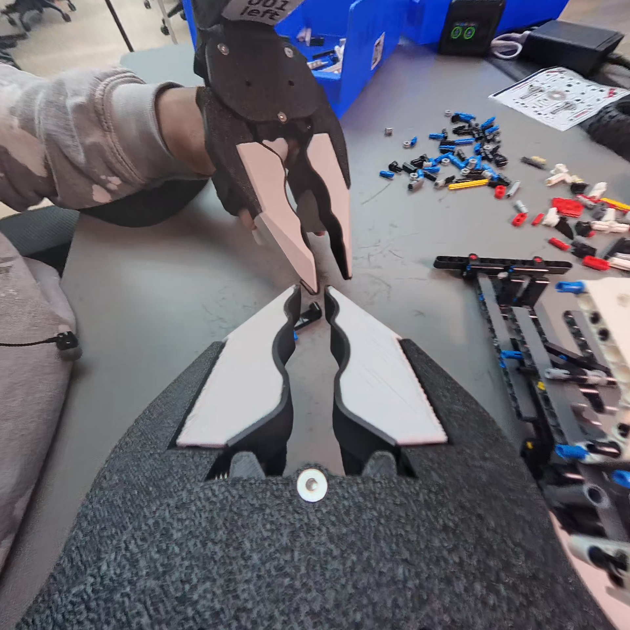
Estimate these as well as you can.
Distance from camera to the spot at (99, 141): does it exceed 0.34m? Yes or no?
No.
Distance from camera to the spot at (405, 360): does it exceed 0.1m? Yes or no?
No.
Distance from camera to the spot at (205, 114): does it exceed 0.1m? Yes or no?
Yes.
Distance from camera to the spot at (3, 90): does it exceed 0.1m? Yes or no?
Yes.
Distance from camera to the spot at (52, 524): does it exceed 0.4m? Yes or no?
No.
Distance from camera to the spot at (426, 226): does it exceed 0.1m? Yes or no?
Yes.
